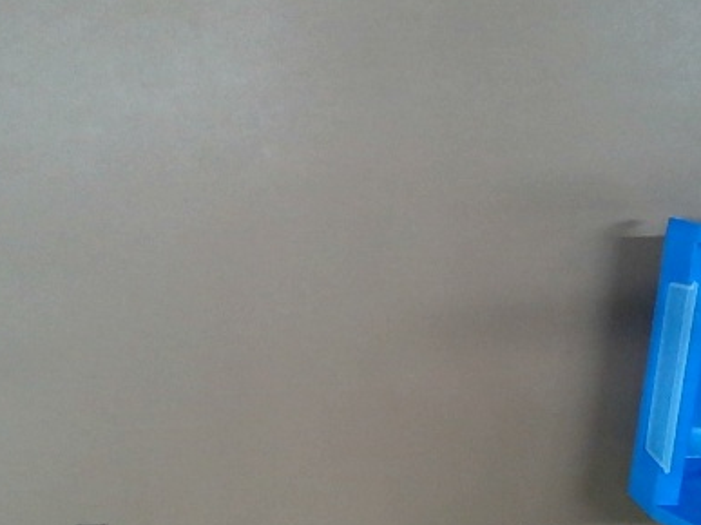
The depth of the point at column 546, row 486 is 60.8 centimetres.
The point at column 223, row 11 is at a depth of 55.0 centimetres.
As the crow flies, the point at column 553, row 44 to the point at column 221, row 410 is 40.5 centimetres.
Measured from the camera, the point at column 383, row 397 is 60.2 centimetres away.
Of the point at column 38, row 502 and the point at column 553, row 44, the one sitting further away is the point at column 38, row 502.
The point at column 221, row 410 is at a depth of 61.3 centimetres.
